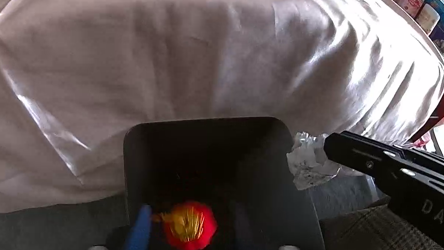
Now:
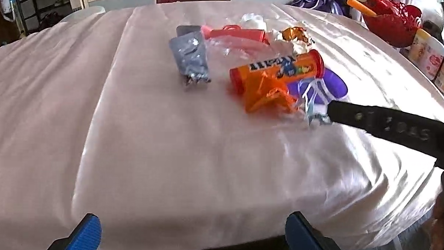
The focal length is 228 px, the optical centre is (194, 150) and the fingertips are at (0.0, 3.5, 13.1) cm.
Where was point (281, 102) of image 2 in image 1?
out of view
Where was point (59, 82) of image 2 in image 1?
out of view
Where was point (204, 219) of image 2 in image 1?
[121, 11]
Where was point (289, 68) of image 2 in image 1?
out of view
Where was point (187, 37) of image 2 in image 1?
out of view
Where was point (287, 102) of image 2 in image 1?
out of view
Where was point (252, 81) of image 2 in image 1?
out of view
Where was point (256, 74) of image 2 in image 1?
out of view
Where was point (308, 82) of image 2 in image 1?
out of view
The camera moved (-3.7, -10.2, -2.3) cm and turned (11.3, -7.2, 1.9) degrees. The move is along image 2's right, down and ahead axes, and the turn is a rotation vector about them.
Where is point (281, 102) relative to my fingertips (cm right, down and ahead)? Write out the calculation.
Same point in image 1: out of view, so can't triangulate
Depth by eye ≈ 18.5 cm
Right of the camera ≈ 7.5 cm
Down from the camera ≈ -4.2 cm
From the fingertips = (right, down, depth) − fingertips = (7.5, -4.2, 18.5) − (0.0, 3.5, 13.1) = (7.5, -7.7, 5.4) cm
Between the fingers? no
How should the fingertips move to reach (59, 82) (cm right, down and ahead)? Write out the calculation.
Same point in image 1: out of view, so can't triangulate
Depth by eye ≈ 24.7 cm
Right of the camera ≈ -17.5 cm
Down from the camera ≈ -8.8 cm
From the fingertips = (right, down, depth) − fingertips = (-17.5, -8.8, 24.7) − (0.0, 3.5, 13.1) = (-17.5, -12.3, 11.6) cm
Between the fingers? no
